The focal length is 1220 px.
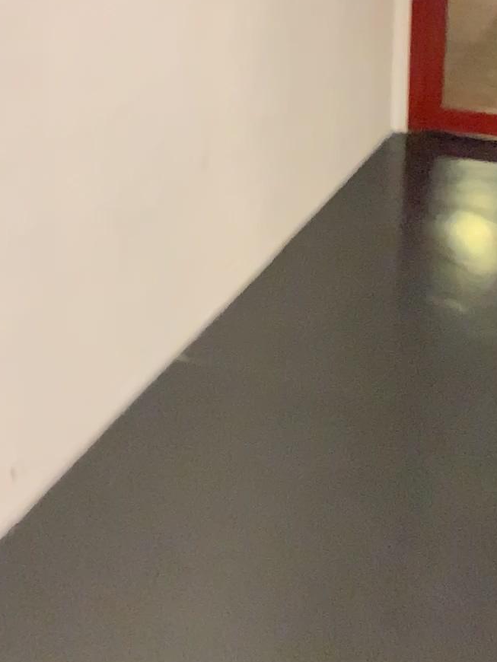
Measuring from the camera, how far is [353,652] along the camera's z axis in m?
2.13

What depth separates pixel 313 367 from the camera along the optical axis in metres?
3.03

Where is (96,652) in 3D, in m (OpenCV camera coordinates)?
(-0.26, 0.55, 2.16)

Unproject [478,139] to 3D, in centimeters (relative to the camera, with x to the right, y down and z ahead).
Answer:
(84, -70, 440)

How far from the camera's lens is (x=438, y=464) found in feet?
8.65

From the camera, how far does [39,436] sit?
253cm

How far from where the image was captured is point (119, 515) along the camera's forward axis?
8.25 ft

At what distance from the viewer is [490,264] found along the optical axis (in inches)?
139

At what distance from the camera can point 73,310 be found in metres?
2.57

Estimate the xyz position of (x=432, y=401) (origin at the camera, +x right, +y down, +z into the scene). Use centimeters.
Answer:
(44, 17, 287)

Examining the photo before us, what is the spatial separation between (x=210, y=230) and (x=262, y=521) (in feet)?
3.13

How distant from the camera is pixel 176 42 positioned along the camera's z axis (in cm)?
279

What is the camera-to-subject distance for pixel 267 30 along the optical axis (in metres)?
3.28
